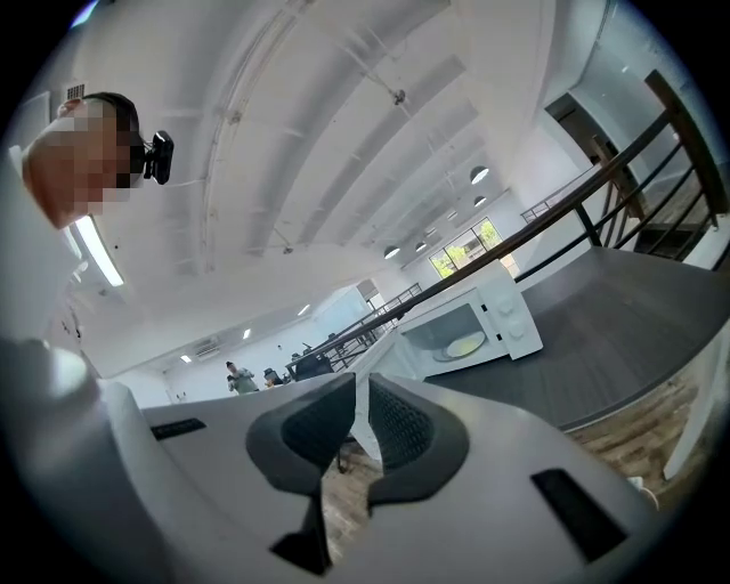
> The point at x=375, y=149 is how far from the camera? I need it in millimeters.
Maybe 3027 mm.
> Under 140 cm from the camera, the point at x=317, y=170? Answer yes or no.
no
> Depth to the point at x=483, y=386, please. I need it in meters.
It's 0.414 m away.
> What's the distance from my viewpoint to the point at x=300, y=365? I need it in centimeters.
Depth: 209.8 cm.
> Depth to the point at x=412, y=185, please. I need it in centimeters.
Roughly 459.5 cm.
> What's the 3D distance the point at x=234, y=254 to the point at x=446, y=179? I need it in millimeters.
The distance is about 6554 mm.
